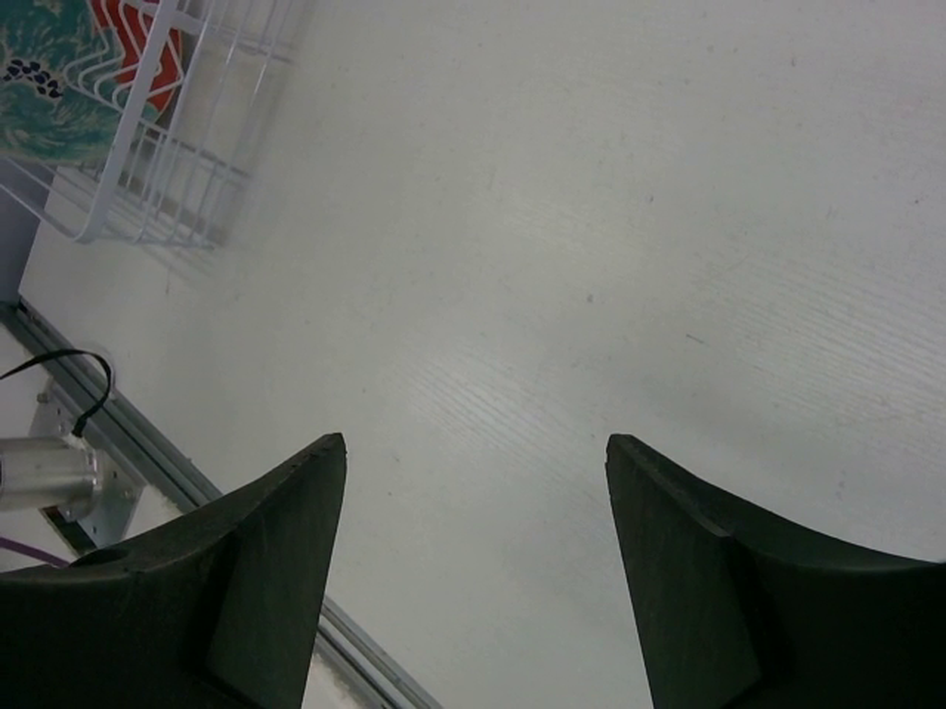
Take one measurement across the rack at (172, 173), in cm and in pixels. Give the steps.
Real size ~ 16.1 cm
Edge pixels: (64, 75), (258, 143)
Apparent size = sqrt((258 - 64)**2 + (143 - 75)**2) = 206 px
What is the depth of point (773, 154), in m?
0.293
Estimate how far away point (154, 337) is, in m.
0.532
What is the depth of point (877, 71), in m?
0.274
